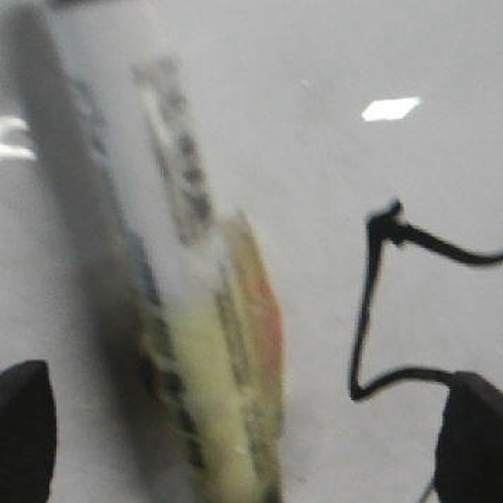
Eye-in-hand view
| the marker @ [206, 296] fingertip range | 0.028 metres |
